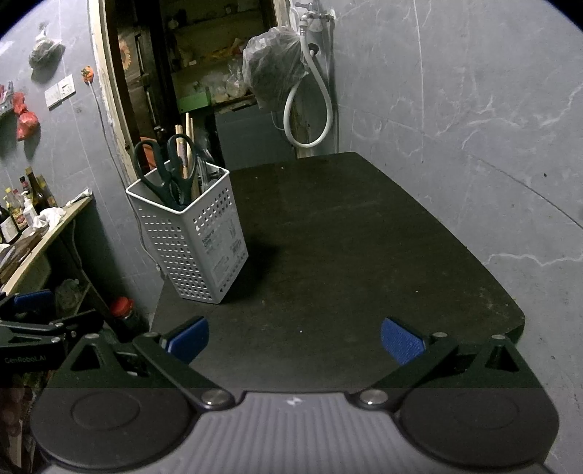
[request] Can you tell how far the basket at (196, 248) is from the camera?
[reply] Approx. 29.9 centimeters
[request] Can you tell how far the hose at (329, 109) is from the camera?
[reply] Approx. 84.2 centimeters
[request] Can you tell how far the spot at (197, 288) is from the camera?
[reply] Approx. 34.2 centimeters
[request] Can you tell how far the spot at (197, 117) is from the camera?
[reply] Approx. 192.1 centimeters
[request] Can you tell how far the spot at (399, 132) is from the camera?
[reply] Approx. 50.6 centimeters
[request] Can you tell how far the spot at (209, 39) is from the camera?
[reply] Approx. 158.5 centimeters
